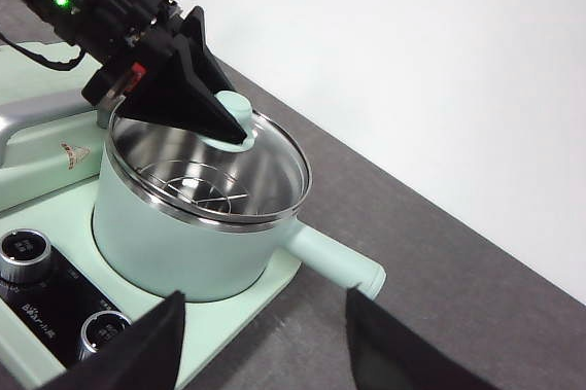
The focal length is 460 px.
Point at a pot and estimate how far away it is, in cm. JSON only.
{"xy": [196, 210], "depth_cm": 29.4}
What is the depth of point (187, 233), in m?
0.301
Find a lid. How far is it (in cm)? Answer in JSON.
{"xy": [254, 180], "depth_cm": 39.9}
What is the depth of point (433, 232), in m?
0.646
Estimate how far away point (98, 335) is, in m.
0.287
